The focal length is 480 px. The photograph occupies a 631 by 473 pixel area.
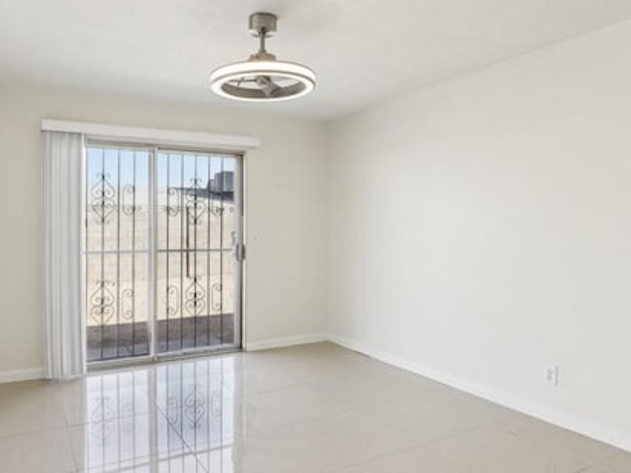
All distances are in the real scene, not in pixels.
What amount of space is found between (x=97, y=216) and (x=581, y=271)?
12.2ft

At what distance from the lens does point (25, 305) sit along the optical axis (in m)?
3.75

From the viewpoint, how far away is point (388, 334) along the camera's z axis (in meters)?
4.69

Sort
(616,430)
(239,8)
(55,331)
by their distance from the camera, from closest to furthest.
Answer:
(239,8)
(616,430)
(55,331)

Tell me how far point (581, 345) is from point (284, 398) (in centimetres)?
199

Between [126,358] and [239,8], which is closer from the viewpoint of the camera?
[239,8]

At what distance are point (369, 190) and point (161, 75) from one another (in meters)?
2.29

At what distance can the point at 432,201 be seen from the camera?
13.9 ft

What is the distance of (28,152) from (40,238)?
73cm

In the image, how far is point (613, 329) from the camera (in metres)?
3.13

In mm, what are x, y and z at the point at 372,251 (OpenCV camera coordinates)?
(541, 147, 4848)

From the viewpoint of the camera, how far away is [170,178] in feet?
14.7

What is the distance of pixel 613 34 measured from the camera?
10.0 feet

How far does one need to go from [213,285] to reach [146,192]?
1175 millimetres

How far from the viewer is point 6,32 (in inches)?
105

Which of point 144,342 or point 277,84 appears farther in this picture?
point 144,342

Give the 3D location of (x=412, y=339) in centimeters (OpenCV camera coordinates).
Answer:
(84, 91, 445)

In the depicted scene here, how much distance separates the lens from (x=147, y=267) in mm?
4377

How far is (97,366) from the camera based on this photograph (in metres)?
4.09

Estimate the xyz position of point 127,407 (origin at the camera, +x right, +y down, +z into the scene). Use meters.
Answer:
(-1.33, 1.22, 3.28)

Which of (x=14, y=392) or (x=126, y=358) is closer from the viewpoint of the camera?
(x=14, y=392)

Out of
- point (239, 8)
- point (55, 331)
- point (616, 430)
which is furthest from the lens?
point (55, 331)

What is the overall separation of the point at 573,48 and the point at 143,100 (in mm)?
3333
